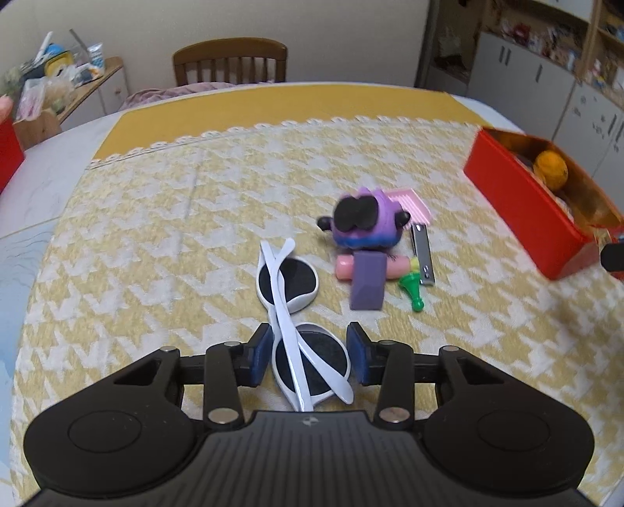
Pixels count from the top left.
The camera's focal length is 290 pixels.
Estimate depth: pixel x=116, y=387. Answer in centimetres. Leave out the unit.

6.2

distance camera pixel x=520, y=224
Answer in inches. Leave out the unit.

9.4

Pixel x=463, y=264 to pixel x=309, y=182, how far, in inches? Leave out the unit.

6.3

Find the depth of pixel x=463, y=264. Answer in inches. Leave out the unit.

8.7

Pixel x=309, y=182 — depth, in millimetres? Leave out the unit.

277

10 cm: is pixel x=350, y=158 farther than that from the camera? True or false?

True.

